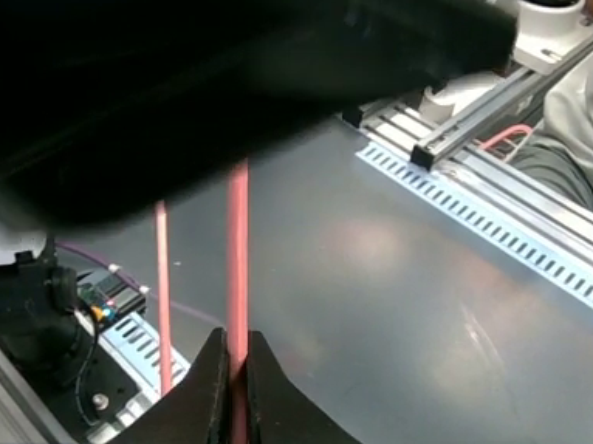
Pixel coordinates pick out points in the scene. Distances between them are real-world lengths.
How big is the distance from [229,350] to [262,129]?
50 mm

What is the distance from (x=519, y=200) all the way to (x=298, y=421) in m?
0.694

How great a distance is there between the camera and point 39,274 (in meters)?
0.425

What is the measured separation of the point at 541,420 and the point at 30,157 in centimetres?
55.4

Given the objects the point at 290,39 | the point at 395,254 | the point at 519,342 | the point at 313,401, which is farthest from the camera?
the point at 395,254

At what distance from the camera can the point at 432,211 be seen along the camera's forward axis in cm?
70.5

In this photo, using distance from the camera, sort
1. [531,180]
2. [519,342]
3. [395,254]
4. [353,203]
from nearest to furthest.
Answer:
[519,342], [395,254], [353,203], [531,180]

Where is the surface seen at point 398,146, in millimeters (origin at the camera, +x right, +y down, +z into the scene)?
(126, -94, 777)

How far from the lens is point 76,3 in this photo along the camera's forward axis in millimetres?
78

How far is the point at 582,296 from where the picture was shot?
640 mm

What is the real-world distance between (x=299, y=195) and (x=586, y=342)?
1.088 ft

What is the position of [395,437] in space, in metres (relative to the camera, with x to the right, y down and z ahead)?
(0.085, 0.186, 0.517)

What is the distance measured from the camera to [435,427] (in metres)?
0.526

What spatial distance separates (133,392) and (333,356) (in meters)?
0.186

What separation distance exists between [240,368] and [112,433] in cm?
42.9

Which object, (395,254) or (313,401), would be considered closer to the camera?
(313,401)

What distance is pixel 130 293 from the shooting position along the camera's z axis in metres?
0.587

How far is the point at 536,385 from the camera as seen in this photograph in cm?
56.4

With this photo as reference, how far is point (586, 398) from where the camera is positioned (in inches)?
22.04

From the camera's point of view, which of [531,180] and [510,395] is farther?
[531,180]

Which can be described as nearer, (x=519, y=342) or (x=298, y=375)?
(x=298, y=375)

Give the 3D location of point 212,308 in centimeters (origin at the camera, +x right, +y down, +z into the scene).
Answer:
(-8.3, 8.6, 58.7)

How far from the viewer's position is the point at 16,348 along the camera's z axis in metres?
0.494
